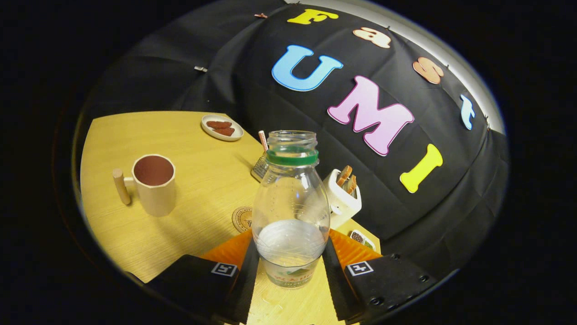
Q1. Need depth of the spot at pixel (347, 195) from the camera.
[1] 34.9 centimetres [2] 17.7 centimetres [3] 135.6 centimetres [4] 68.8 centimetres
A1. [1] 34.9 centimetres

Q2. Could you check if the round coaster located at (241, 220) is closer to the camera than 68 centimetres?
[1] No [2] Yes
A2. [2] Yes

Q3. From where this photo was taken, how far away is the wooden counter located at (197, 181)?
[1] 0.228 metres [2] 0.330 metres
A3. [2] 0.330 metres

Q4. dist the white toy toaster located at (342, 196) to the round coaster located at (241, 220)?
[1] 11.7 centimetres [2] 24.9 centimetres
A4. [2] 24.9 centimetres

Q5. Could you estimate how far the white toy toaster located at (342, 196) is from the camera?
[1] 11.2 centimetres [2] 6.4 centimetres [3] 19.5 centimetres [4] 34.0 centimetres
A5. [4] 34.0 centimetres

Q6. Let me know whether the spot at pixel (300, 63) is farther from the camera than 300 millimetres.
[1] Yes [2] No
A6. [1] Yes

